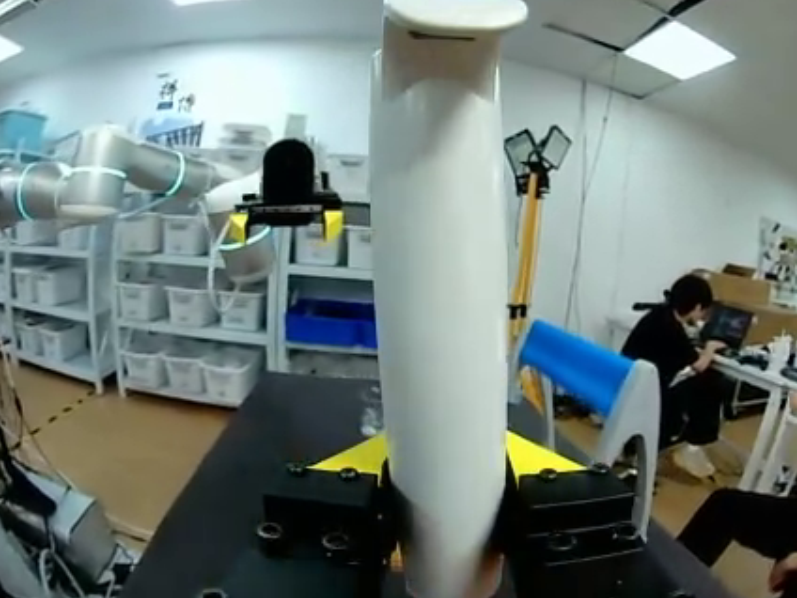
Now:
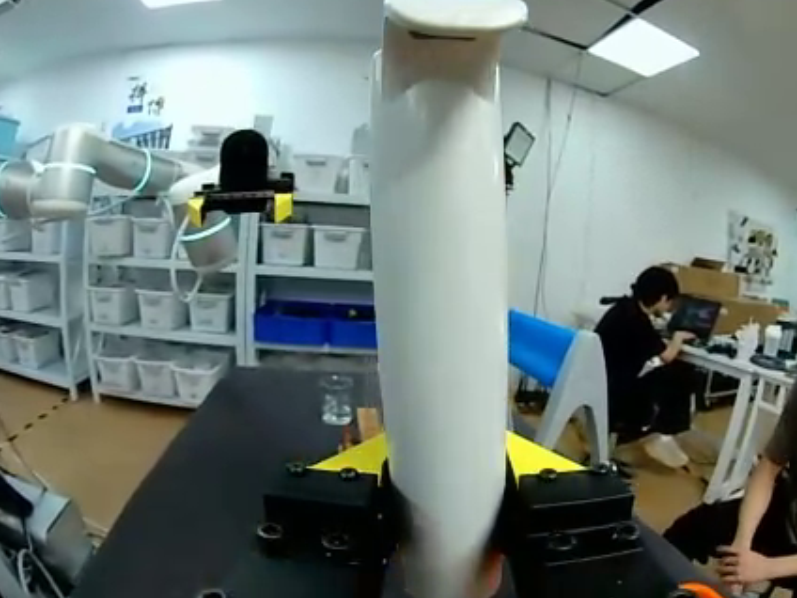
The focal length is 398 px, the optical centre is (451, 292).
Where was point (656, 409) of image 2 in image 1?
[686, 418]
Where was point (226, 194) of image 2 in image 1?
[269, 207]
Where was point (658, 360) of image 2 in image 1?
[691, 369]
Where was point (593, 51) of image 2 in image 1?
[628, 53]
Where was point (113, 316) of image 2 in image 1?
[142, 312]
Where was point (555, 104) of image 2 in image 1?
[590, 106]
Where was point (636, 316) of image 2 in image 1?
[670, 325]
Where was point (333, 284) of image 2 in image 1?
[366, 285]
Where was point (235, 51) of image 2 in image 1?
[267, 49]
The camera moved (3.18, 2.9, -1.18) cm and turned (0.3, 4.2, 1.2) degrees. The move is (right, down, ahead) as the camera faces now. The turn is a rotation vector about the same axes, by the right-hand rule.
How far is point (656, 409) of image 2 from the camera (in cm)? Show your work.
Same point in image 1: (686, 418)
Lens distortion: too large to triangulate
Depth by eye ≈ 178.5 cm
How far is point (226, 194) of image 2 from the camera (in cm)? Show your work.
Same point in image 1: (269, 207)
Lens distortion: too large to triangulate
Depth by eye ≈ 44.6 cm
